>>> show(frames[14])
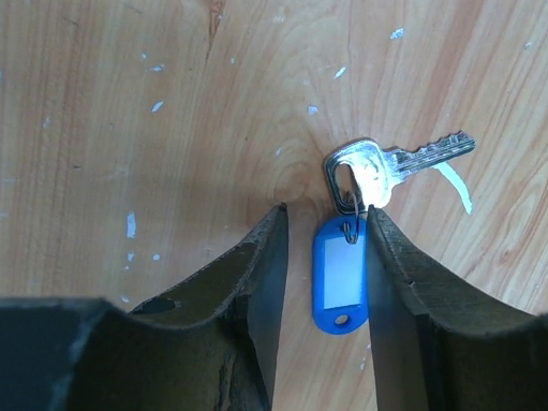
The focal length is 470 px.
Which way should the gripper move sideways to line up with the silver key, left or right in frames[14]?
Right
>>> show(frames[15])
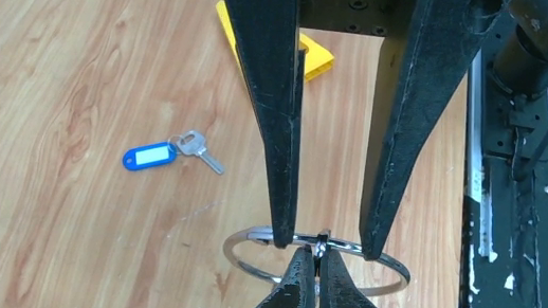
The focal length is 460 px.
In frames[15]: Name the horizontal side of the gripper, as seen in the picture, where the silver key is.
Left
